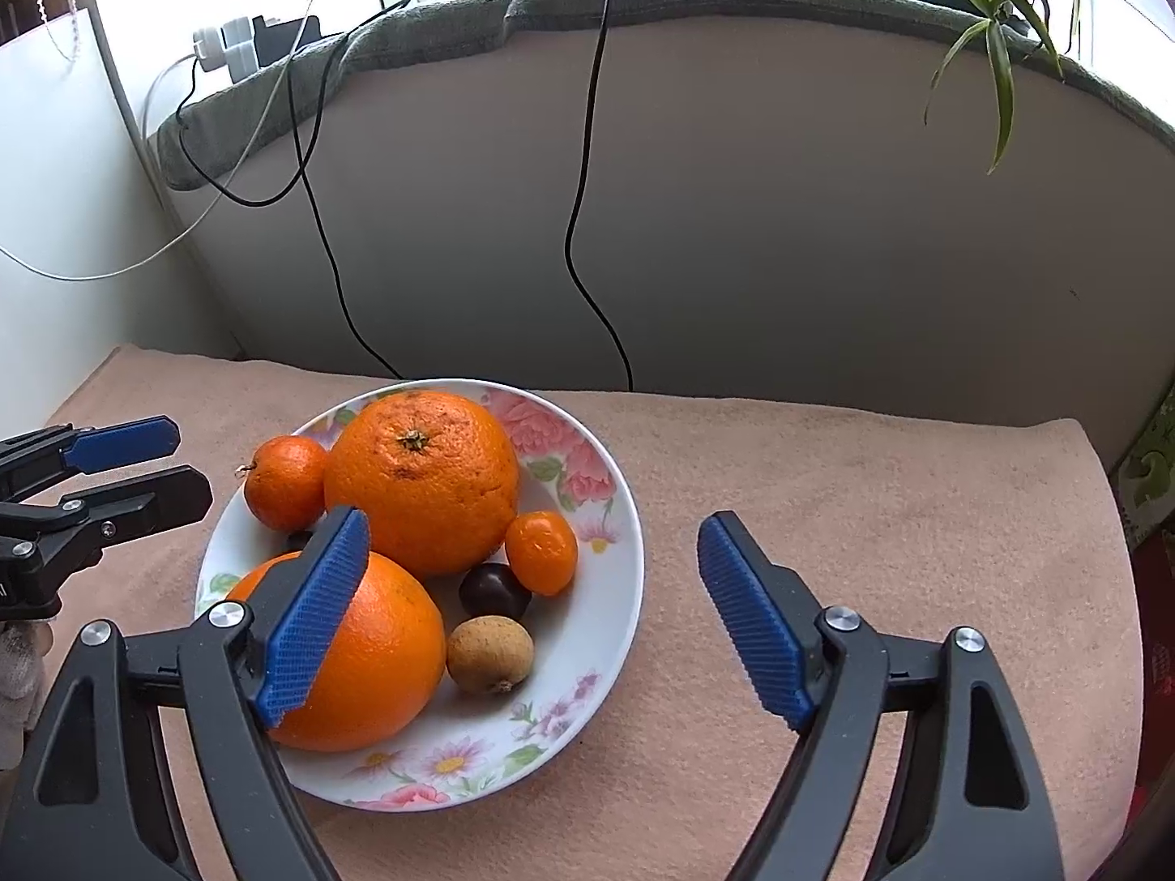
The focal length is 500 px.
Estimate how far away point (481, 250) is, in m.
0.37
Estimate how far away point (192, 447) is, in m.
0.27
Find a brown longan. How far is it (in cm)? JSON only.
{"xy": [489, 652], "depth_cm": 13.2}
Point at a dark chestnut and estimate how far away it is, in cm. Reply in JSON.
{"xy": [493, 591], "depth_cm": 15.6}
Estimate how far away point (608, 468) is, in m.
0.17
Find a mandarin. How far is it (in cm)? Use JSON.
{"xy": [283, 481], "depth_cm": 17.2}
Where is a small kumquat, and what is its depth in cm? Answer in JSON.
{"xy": [541, 551], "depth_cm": 15.4}
